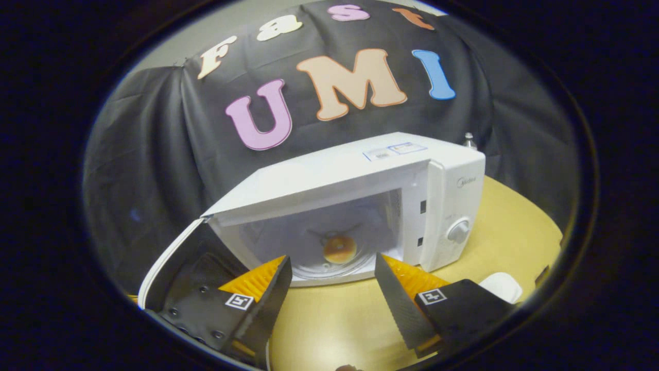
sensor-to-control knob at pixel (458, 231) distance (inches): 6.9
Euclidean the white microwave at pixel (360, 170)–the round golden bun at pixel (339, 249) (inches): 8.4
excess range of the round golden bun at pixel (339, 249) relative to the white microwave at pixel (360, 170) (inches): 5.1
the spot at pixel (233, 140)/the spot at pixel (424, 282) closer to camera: spot at pixel (424, 282)
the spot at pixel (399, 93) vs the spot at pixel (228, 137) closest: spot at pixel (399, 93)
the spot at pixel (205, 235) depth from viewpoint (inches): 7.3
